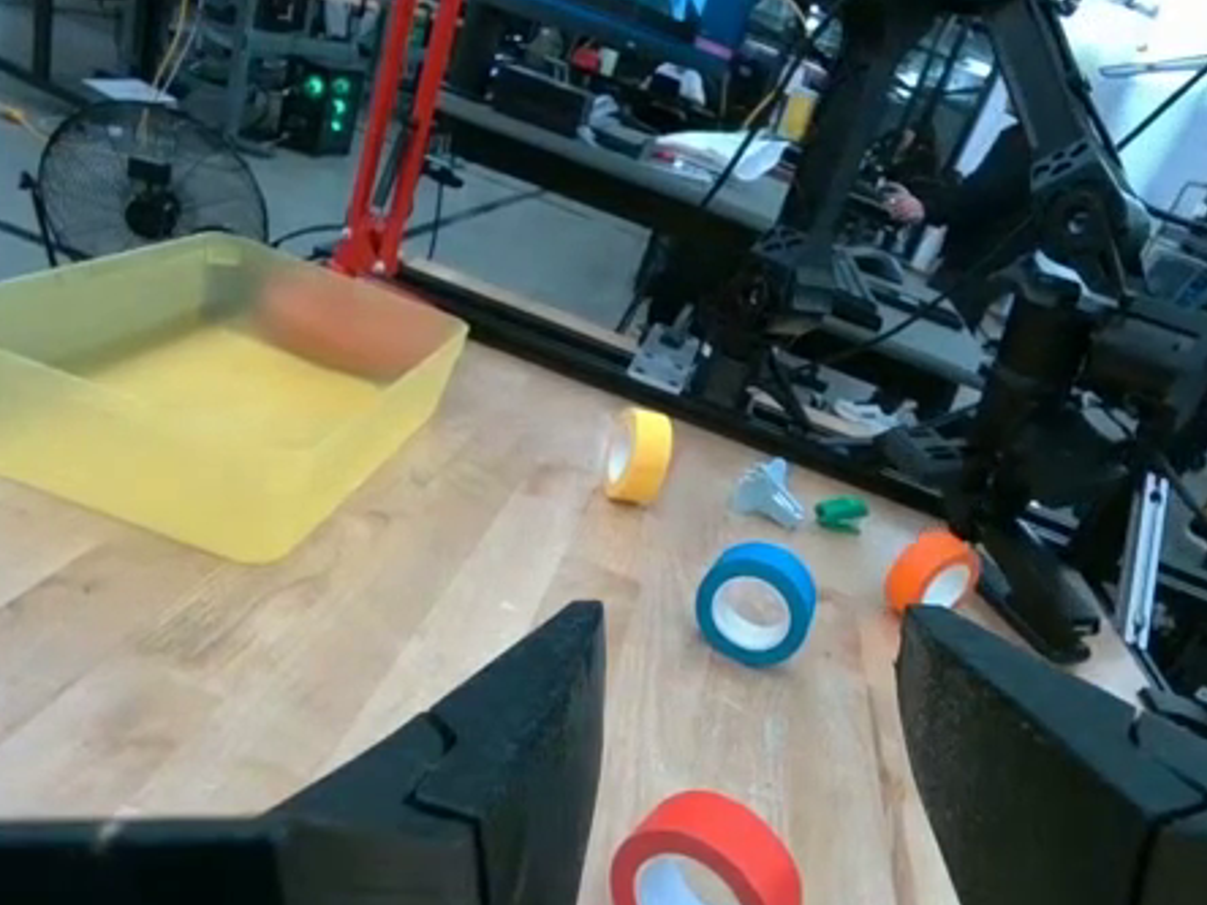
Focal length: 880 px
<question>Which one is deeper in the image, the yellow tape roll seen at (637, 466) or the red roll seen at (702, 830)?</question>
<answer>yellow tape roll</answer>
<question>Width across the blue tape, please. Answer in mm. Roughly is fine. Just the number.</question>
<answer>61</answer>
